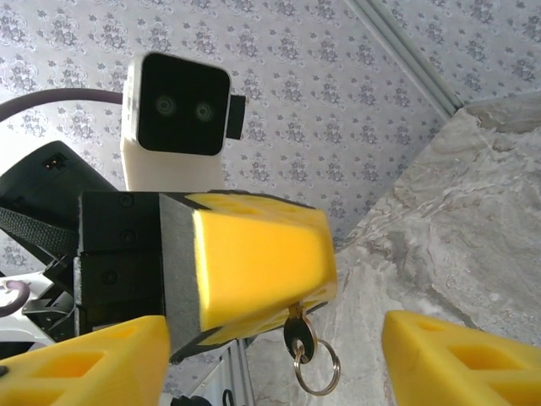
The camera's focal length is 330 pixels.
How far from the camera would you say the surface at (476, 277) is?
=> About 40.3 centimetres.
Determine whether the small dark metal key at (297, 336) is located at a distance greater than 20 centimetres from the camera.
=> No.
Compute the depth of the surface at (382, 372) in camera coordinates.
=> About 41.2 centimetres.
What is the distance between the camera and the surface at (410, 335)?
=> About 7.9 centimetres.
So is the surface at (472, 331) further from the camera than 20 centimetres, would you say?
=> No.
